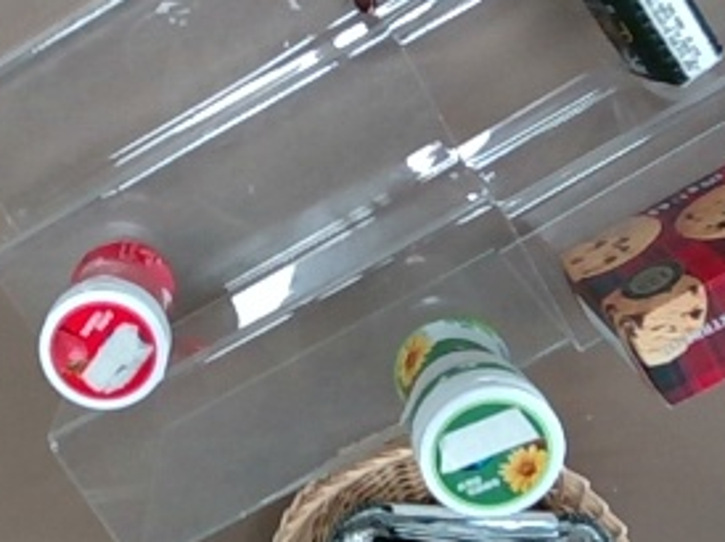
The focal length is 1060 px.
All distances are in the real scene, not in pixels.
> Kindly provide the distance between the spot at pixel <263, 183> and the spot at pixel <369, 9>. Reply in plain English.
Just about 11.8 cm.
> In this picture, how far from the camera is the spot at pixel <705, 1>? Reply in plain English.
Its depth is about 57.8 cm.
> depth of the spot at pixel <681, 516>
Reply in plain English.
67.0 cm, roughly.
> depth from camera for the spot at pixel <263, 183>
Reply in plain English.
57.6 cm.
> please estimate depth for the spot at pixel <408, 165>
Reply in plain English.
58.2 cm or so.
